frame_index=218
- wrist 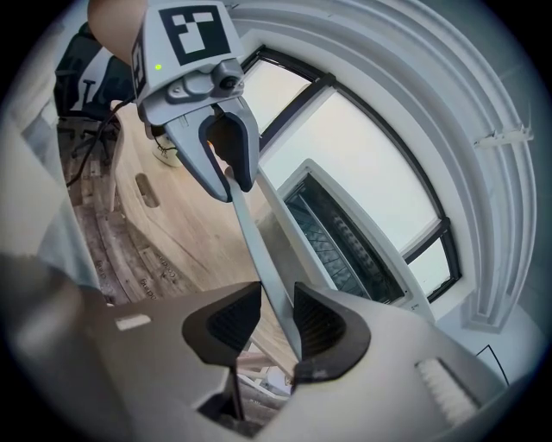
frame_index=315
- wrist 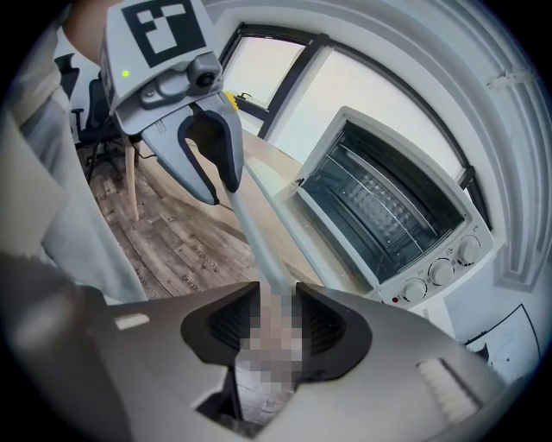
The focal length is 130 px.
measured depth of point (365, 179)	42.9 cm
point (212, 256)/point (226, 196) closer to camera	point (226, 196)
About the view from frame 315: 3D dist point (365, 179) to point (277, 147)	87.5 cm
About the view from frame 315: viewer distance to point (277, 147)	107.2 cm
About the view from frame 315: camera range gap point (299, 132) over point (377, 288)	73.9 cm
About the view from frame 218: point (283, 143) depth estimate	104.4 cm
